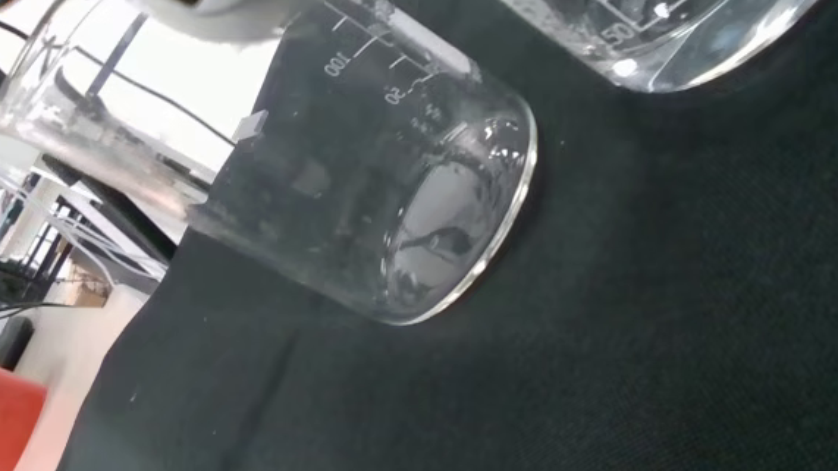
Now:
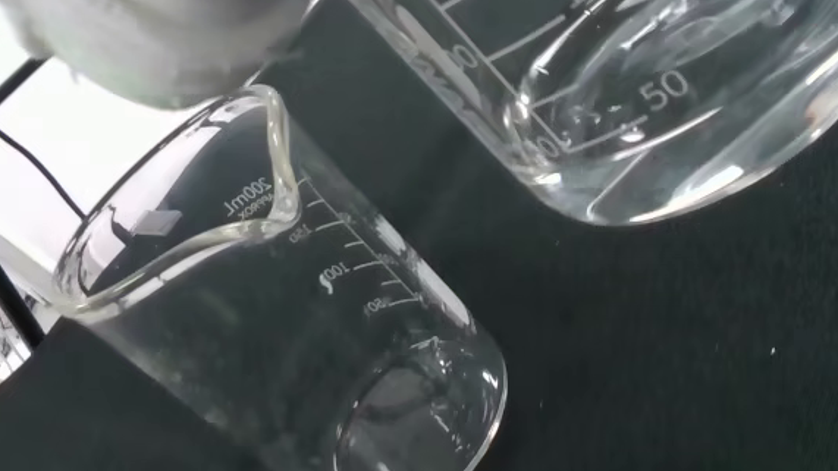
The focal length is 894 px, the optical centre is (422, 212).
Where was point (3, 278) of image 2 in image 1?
[151, 226]
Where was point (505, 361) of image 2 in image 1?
[534, 117]
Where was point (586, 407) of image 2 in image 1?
[613, 131]
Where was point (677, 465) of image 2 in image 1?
[707, 151]
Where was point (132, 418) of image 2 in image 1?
[231, 298]
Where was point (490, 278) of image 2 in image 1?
[521, 48]
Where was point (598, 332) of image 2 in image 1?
hidden
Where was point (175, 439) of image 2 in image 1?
[261, 302]
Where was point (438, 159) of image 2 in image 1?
out of view
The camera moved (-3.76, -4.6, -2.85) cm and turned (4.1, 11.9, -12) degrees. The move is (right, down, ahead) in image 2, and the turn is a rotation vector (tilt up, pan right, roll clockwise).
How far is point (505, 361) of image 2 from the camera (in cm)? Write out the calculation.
Match in image 1: (534, 117)
Lens distortion: small
Corrected for the turn = (534, 117) rotated by (-4.1, -11.9, 12) degrees = (359, 187)
Shift in y = 187 - 361 = -174 px
Pixels from centre = 187 - 212 = -25 px
Depth = (focal length * move down - pixels from centre * move ahead) / shift = (894 * (-4.6) - (-25) * (-2.85)) / (-174) = (-4112.4 - 71.25) / (-174) = -4183.65 / (-174) = 24.0 cm
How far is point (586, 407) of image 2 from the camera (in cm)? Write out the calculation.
Match in image 1: (613, 131)
Lens distortion: small
Corrected for the turn = (613, 131) rotated by (-4.1, -11.9, 12) degrees = (431, 217)
Shift in y = 217 - 407 = -190 px
Pixels from centre = 217 - 212 = 5 px
Depth = (focal length * move down - pixels from centre * move ahead) / shift = (894 * (-4.6) - 5 * (-2.85)) / (-190) = (-4112.4 - (-14.25)) / (-190) = -4098.15 / (-190) = 21.6 cm
